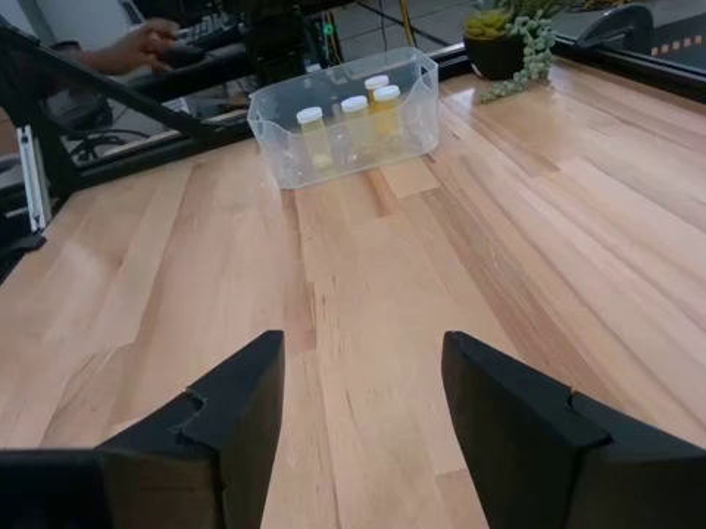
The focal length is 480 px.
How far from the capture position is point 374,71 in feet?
1.917

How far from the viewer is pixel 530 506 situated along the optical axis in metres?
0.072

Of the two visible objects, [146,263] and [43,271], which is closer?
[146,263]

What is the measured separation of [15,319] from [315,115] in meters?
0.353

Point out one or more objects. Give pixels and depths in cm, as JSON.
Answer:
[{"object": "small green potted plant", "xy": [514, 36], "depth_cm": 59.7}]

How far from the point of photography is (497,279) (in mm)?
325

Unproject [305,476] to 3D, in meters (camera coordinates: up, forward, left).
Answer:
(-0.106, 0.235, 0.024)

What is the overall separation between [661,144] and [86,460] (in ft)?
1.607

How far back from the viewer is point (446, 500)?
21.2 centimetres

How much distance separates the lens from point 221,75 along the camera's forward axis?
3.427ft

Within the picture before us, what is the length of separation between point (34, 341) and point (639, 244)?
47.3 cm

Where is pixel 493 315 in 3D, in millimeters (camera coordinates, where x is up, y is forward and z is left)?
(-31, 299, -86)

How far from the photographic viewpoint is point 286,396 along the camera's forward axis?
0.281 metres

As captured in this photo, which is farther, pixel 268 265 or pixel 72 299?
pixel 72 299

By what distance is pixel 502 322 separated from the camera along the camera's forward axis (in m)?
0.291

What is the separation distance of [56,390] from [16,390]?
0.130ft

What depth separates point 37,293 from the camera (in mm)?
462

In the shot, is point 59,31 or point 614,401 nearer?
point 614,401
